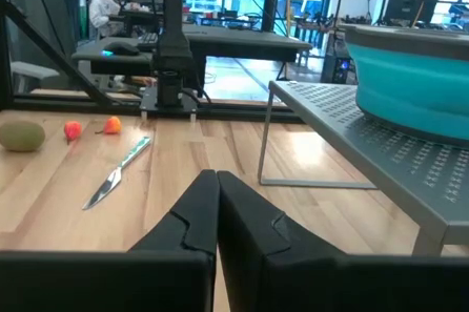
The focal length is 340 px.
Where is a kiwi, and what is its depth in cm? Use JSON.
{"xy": [21, 137], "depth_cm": 53.7}
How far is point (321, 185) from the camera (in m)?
0.52
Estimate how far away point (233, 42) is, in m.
1.10
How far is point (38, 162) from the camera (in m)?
0.52
